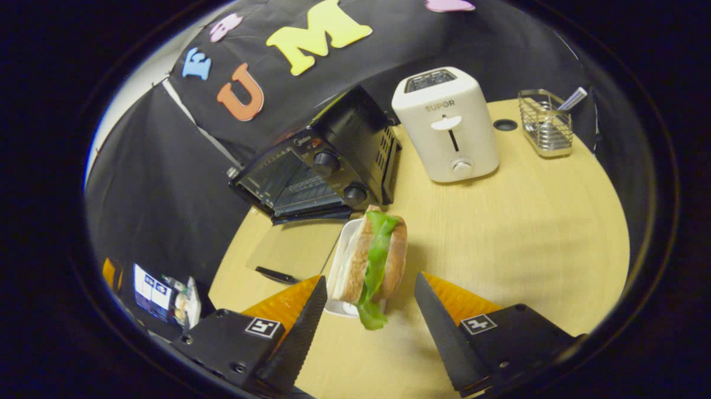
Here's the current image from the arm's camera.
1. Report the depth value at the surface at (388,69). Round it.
47 cm.
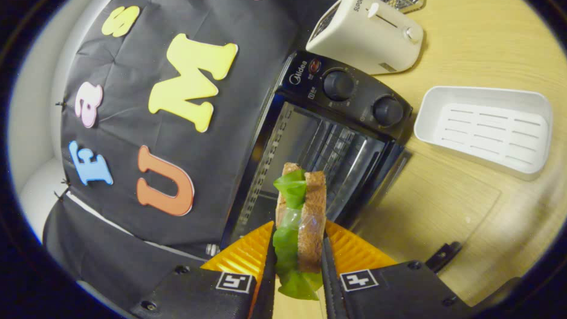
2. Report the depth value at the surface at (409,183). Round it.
23 cm.
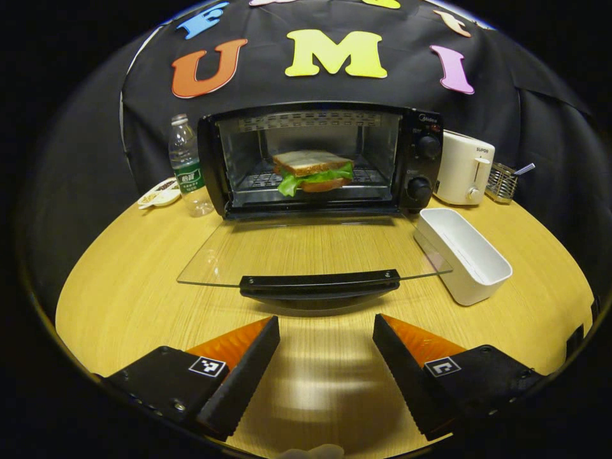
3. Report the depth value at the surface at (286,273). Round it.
22 cm.
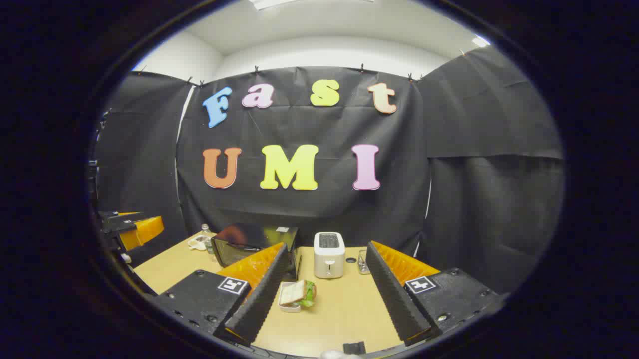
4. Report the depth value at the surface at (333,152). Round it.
97 cm.
